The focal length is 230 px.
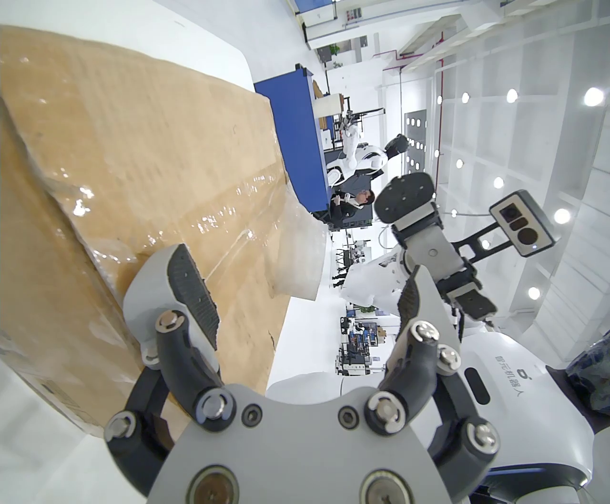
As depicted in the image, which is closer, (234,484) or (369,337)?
(234,484)

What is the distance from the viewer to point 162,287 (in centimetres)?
8.5

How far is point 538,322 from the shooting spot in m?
4.082

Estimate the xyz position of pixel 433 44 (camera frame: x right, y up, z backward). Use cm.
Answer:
(356.4, 554.4, -548.1)

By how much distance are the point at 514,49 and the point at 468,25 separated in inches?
39.53

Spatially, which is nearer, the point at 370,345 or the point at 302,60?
the point at 302,60

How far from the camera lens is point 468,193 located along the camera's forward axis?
554.9cm

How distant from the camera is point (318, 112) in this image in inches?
39.23

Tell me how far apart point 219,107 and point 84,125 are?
12.0 cm

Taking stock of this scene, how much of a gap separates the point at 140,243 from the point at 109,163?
32mm

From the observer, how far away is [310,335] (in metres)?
4.166

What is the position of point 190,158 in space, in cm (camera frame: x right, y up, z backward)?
(-6.3, 5.9, -13.4)

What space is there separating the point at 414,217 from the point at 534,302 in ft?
20.658

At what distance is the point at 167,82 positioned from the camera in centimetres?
11.8

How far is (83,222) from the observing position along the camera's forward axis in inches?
2.86

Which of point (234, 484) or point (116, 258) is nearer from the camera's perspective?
point (234, 484)

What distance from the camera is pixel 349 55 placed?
19.536ft
